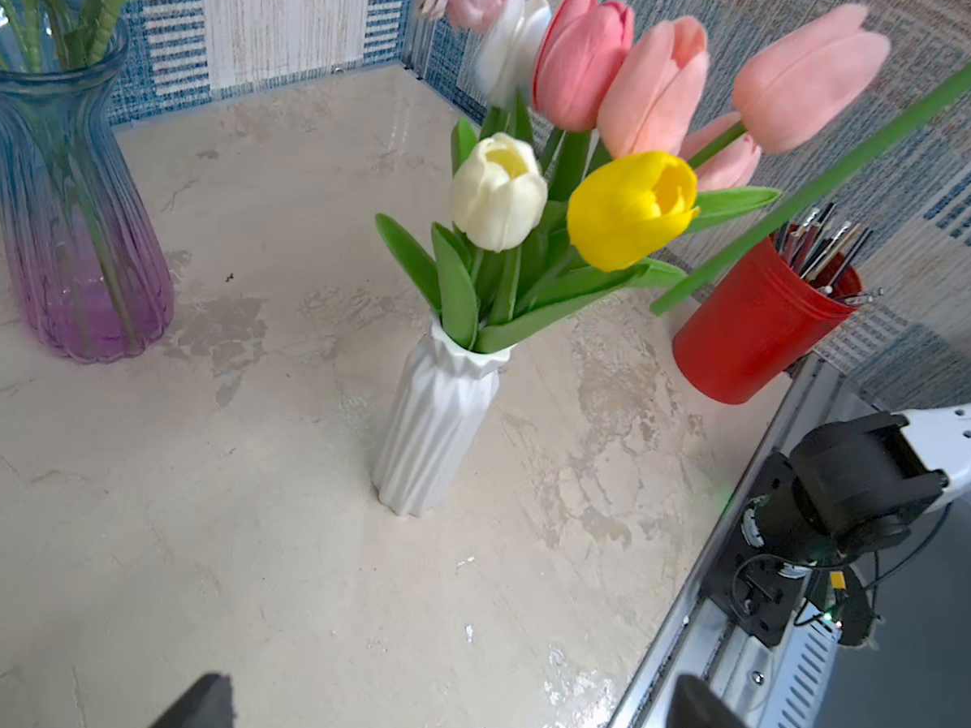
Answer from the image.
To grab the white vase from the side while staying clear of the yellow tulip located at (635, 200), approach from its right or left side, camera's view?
left
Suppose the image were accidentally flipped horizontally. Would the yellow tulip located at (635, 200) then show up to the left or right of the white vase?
left
